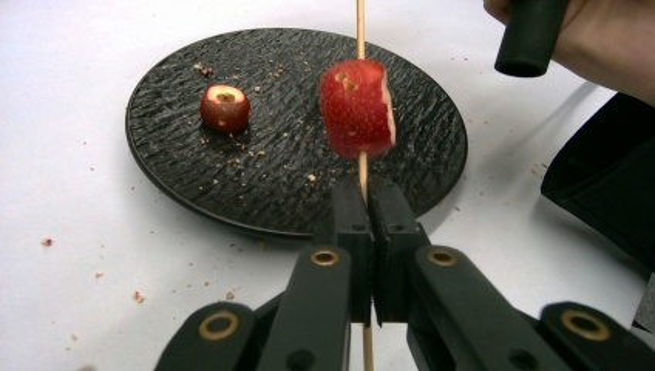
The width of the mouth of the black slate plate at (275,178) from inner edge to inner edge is 19 centimeters.
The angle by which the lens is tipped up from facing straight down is 42 deg.
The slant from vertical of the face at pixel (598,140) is 38 deg.
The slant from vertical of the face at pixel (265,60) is 78 deg.
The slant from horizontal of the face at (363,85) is 35 deg.
